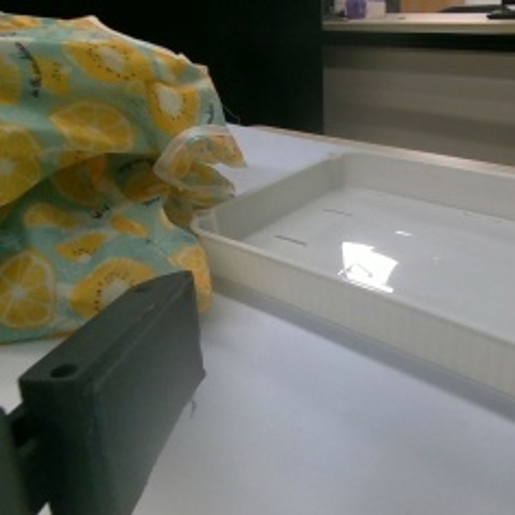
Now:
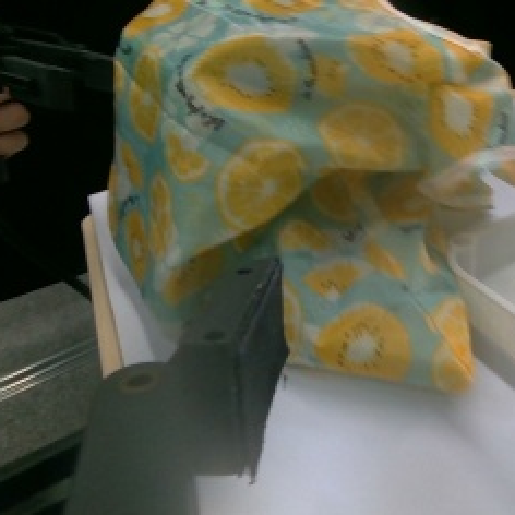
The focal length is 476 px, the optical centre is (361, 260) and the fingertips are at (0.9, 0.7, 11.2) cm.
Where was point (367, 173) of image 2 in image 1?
[107, 163]
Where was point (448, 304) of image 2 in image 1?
[187, 248]
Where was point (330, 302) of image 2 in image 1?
[82, 264]
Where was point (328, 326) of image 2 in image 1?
[82, 282]
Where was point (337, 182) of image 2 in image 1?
[79, 174]
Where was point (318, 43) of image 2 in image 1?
[36, 46]
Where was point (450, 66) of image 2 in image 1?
[159, 68]
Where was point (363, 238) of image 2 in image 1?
[110, 215]
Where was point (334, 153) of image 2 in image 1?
[68, 137]
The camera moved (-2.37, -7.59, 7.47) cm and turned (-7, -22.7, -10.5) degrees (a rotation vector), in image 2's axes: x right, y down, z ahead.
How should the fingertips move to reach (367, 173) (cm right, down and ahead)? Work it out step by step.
In image 1: (107, 163)
Lens distortion: small
With the camera's turn undone = (107, 163) rotated by (7, 22.7, 10.5) degrees = (335, 89)
Shift in y = 89 − 173 = -84 px
Pixels from centre = 89 − 260 = -171 px
Depth = (focal length × move down − pixels from centre × move ahead) / shift = (476 × (-7.59) − (-171) × 7.47) / (-84) = (-3612.84 − (-1277.37)) / (-84) = -2335.47 / (-84) = 27.8 cm
Right of the camera = (x − centre x) × depth / focal length = (367 − 361) × 27.8 / 476 = 0.4 cm
Down from the camera = (y − centre y) × depth / focal length = (173 − 260) × 27.8 / 476 = -5.1 cm
From the fingertips = (right, down, depth) − fingertips = (0.4, -5.1, 27.8) − (0.9, 0.7, 11.2) = (-0.5, -5.8, 16.6) cm
Between the fingers? no
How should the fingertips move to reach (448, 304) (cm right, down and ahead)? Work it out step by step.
In image 1: (187, 248)
Lens distortion: small
With the camera's turn undone = (187, 248) rotated by (7, 22.7, 10.5) degrees = (391, 178)
Shift in y = 178 − 304 = -126 px
Pixels from centre = 178 − 260 = -82 px
Depth = (focal length × move down − pixels from centre × move ahead) / shift = (476 × (-7.59) − (-82) × 7.47) / (-126) = (-3612.84 − (-612.54)) / (-126) = -3000.3 / (-126) = 23.8 cm
Right of the camera = (x − centre x) × depth / focal length = (448 − 361) × 23.8 / 476 = 4.3 cm
Down from the camera = (y − centre y) × depth / focal length = (304 − 260) × 23.8 / 476 = 2.2 cm
From the fingertips = (right, down, depth) − fingertips = (4.3, 2.2, 23.8) − (0.9, 0.7, 11.2) = (3.4, 1.5, 12.6) cm
Between the fingers? no
